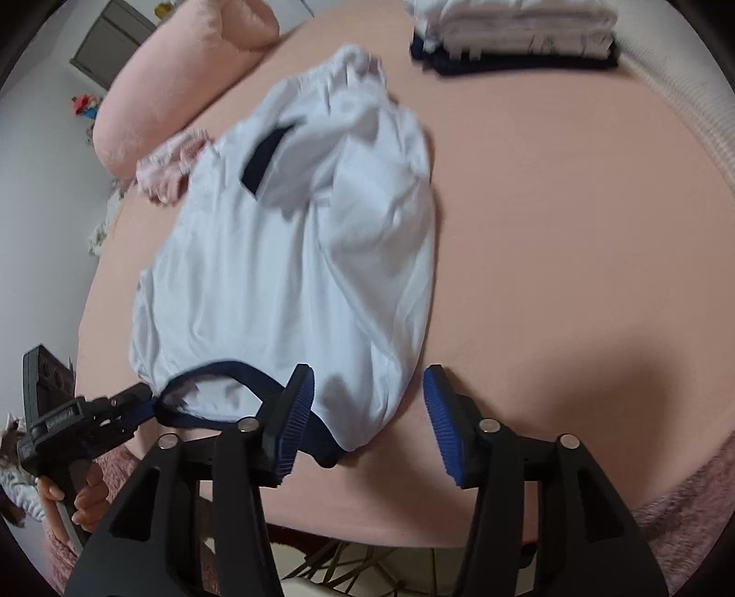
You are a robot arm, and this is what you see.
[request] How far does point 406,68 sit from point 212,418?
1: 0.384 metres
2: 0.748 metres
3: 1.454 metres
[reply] 1
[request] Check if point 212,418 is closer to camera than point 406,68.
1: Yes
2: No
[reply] 1
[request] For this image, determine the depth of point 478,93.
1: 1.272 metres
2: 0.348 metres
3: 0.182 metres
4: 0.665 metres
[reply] 3
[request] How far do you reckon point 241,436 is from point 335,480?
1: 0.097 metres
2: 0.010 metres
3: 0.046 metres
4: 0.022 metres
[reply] 1
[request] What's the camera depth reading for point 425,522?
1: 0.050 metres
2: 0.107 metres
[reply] 2
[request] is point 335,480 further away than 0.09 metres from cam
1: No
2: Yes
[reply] 2
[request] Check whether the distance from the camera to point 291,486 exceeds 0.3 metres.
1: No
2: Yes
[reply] 1
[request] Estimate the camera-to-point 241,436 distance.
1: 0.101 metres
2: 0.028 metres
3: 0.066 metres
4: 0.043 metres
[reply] 3
